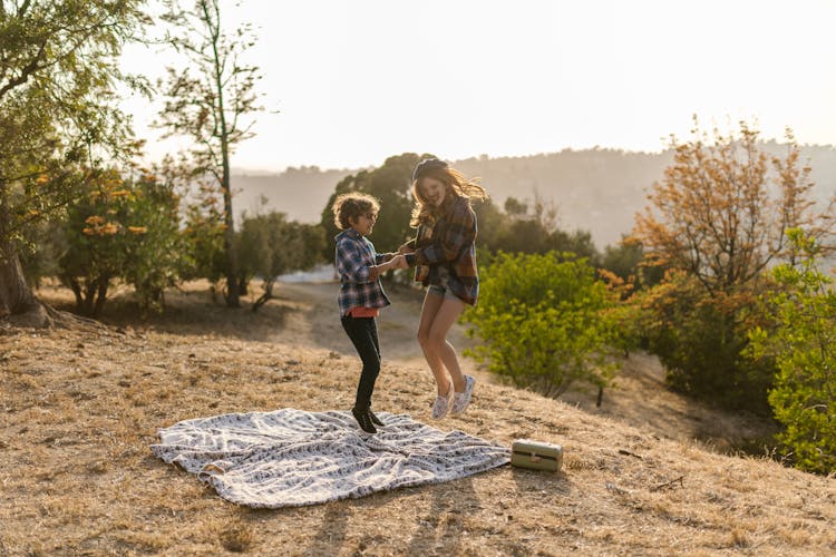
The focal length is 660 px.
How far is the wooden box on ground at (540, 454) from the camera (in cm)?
480.9
